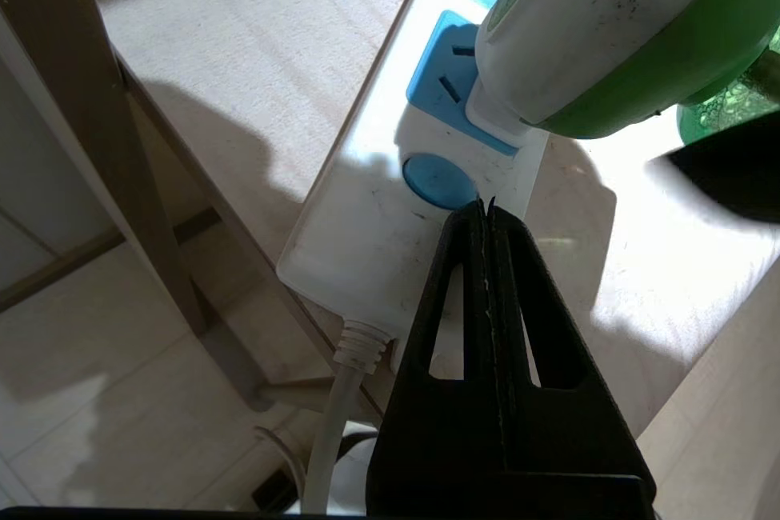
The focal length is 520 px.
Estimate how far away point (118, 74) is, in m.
0.151
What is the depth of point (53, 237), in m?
0.669
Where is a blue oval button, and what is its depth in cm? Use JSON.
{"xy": [441, 184], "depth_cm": 13.8}
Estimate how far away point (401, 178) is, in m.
0.136
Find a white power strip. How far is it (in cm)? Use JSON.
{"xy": [356, 260], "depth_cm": 13.0}
